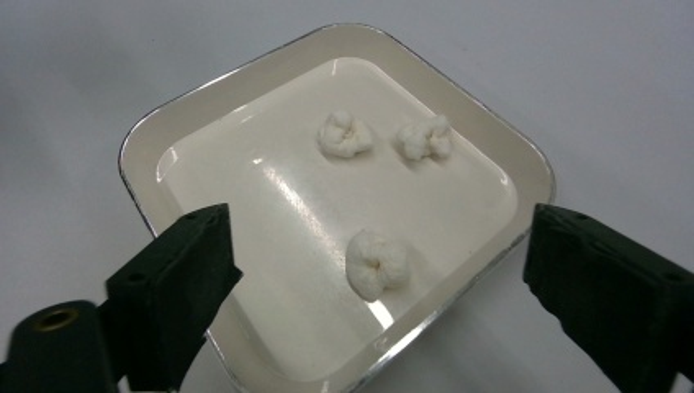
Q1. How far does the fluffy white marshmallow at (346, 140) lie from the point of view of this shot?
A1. The fluffy white marshmallow at (346, 140) sits about 166 millimeters away.

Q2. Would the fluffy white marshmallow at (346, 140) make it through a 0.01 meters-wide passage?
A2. No

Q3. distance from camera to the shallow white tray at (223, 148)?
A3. Roughly 178 millimeters from the viewpoint.

